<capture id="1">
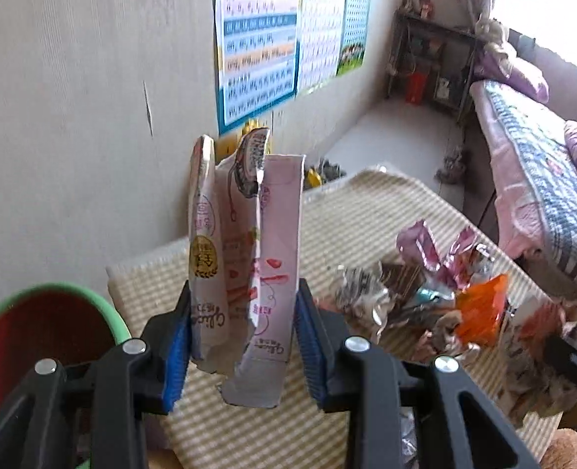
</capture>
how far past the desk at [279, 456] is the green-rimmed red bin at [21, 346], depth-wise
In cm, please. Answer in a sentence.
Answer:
The green-rimmed red bin at [21, 346] is more remote from the camera than the desk at [279, 456] by 4.6cm.
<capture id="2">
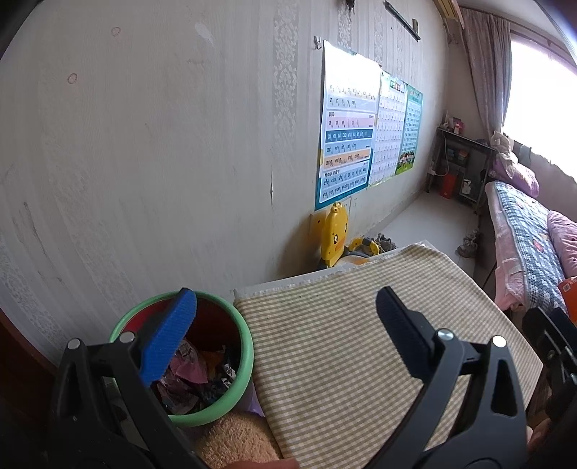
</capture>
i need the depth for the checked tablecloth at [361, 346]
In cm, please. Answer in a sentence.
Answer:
The camera is separated from the checked tablecloth at [361, 346] by 30.5cm.
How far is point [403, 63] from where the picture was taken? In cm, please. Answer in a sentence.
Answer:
From the viewpoint of this photo, point [403, 63] is 82.0cm away.
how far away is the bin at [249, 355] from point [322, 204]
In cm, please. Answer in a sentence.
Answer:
The actual distance between point [322, 204] and the bin at [249, 355] is close to 63.4cm.
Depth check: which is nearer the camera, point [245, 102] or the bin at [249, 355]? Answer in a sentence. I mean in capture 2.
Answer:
From the camera's viewpoint, the closer of point [245, 102] and the bin at [249, 355] is the bin at [249, 355].
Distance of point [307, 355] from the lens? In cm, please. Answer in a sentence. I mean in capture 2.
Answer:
The camera is separated from point [307, 355] by 29.8cm.
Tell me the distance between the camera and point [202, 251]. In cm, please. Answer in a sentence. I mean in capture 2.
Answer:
The photo places point [202, 251] at a depth of 52.8cm.
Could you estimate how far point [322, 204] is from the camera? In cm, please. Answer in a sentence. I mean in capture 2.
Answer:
The camera sees point [322, 204] at a depth of 81.3cm.
